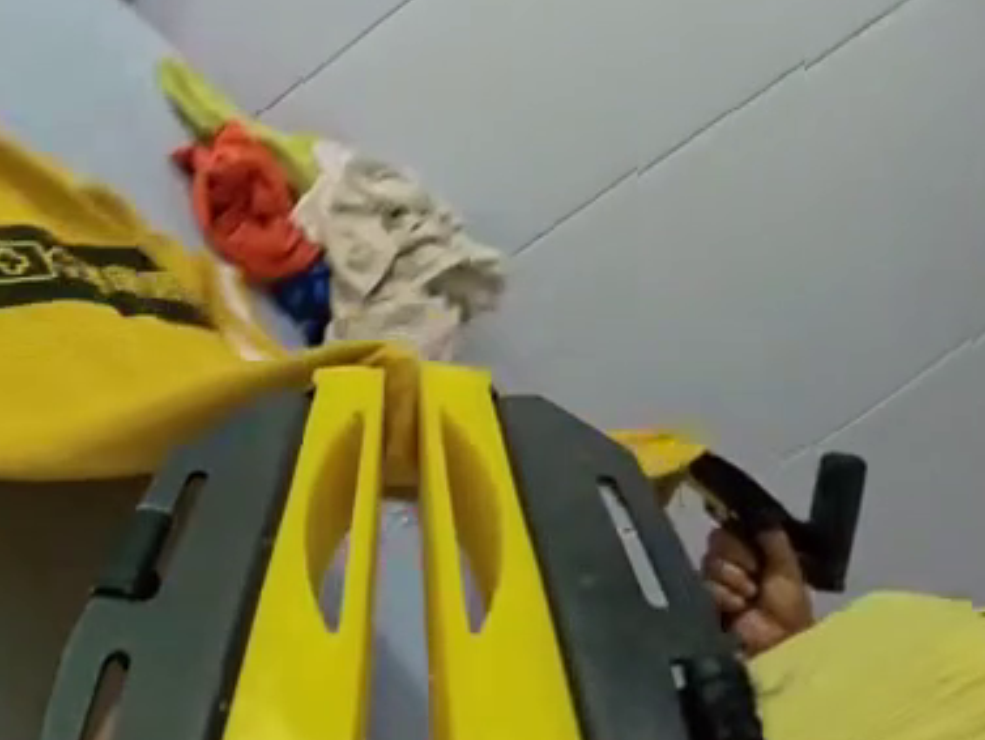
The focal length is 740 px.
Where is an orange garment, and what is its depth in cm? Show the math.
Location: (244, 200)
Edges: (215, 134), (278, 281)
Apparent span = sqrt((278 - 215)^2 + (281 - 134)^2) = 160 px
Physical span: about 22.2 cm
Depth = focal length * physical span / apparent span = 740 * 22.2 / 160 = 102.7 cm
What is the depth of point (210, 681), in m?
0.07
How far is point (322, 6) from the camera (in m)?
1.43
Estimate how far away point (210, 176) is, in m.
0.97
